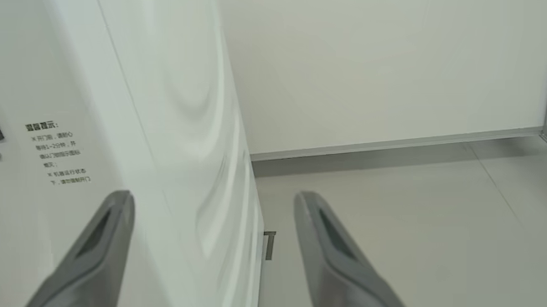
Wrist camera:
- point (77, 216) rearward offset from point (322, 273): 17 centimetres
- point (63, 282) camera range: 7 centimetres
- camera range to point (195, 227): 38 centimetres
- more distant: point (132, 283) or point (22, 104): point (132, 283)
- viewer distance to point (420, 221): 81 centimetres
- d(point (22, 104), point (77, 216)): 8 centimetres
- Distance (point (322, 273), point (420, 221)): 77 centimetres
